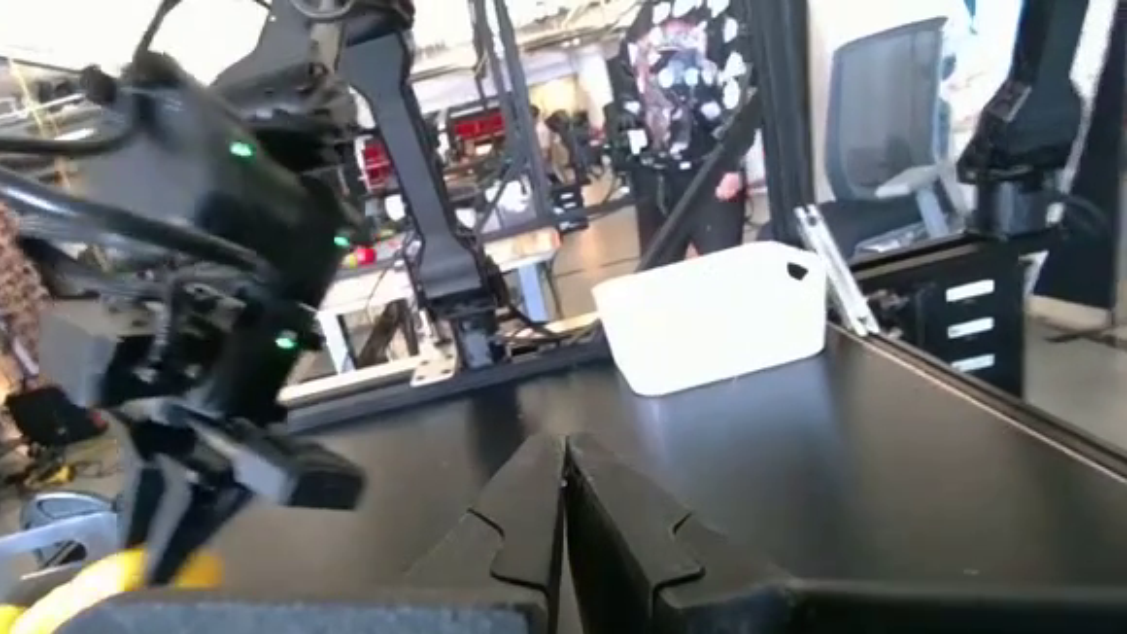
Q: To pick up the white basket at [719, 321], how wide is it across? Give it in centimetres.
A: 19.9
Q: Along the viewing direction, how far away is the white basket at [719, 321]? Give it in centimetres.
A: 54.5
